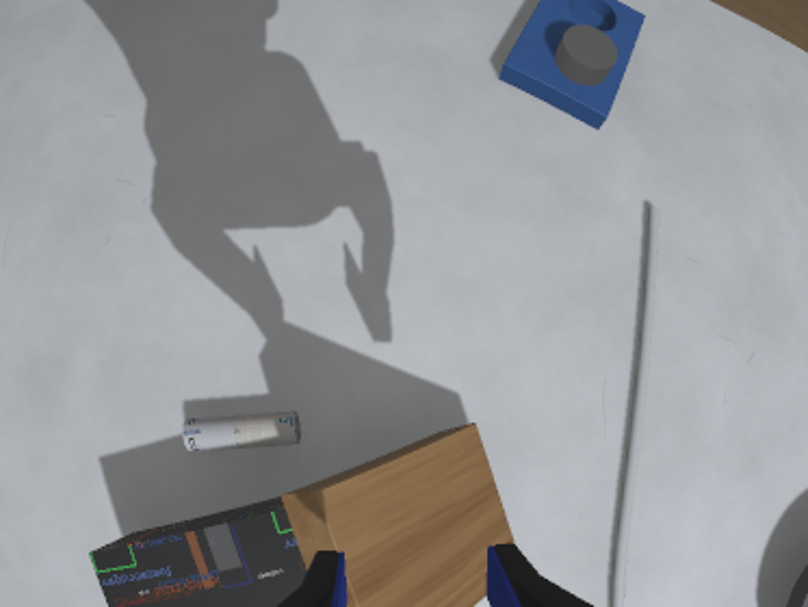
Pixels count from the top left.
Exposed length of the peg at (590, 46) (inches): 0.6
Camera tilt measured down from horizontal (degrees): 78
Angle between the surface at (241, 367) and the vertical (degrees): 90
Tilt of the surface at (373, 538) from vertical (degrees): 46
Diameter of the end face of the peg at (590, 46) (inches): 1.2
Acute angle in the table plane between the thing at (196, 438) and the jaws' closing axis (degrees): 5
